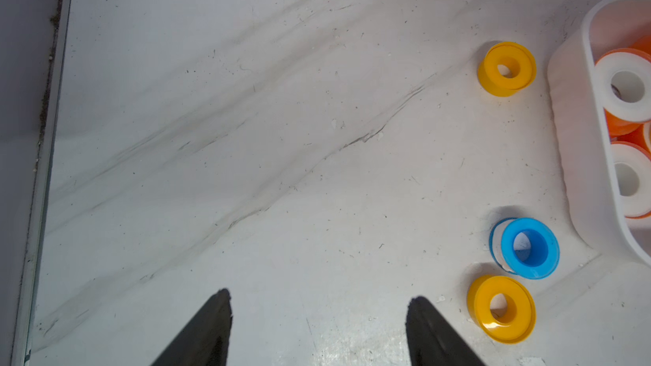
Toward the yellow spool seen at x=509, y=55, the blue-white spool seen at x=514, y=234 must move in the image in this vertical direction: up.
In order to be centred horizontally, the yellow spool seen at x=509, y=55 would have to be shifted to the left.
